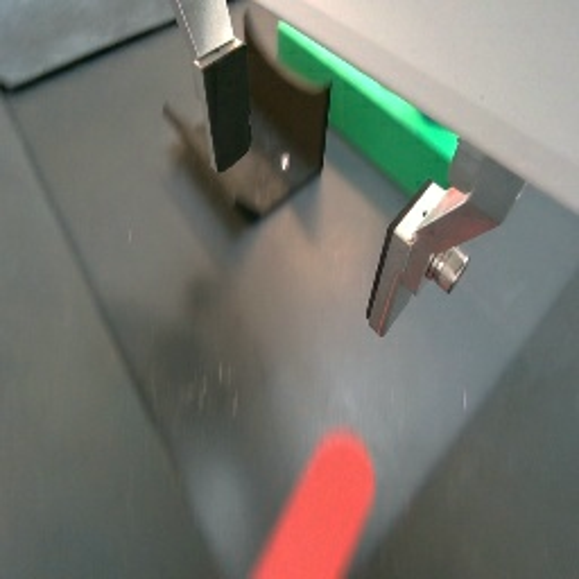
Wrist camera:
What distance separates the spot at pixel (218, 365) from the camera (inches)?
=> about 10.4in
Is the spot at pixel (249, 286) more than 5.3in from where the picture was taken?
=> yes
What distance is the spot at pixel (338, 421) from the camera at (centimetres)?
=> about 24.7cm
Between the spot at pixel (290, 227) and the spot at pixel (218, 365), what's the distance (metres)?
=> about 0.118m
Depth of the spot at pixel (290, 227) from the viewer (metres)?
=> about 0.323m
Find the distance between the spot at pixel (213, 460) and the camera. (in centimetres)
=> about 23.4cm
